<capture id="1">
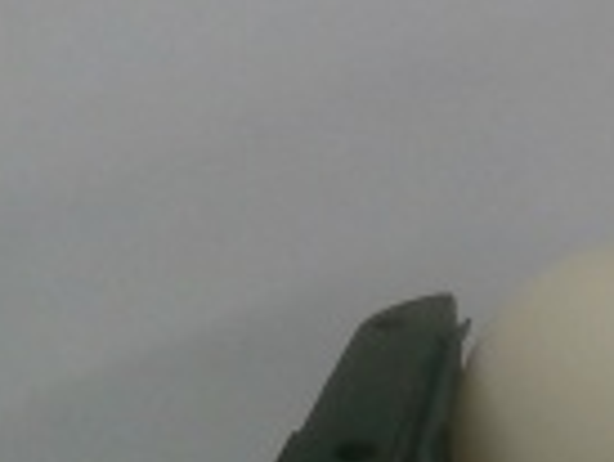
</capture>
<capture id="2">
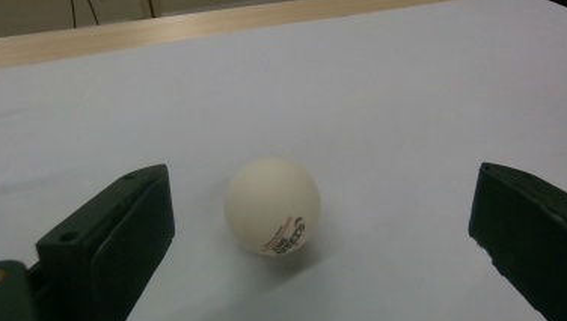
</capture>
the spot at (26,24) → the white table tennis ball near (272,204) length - 1403 mm.
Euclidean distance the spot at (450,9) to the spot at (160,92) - 323 mm.
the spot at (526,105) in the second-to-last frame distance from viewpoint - 199 mm.
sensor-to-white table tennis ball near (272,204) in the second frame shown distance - 121 mm.
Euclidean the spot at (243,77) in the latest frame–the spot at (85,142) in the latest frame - 110 mm.
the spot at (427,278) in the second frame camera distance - 140 mm.
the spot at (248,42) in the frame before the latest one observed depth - 212 mm.
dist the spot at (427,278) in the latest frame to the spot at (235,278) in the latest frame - 82 mm.
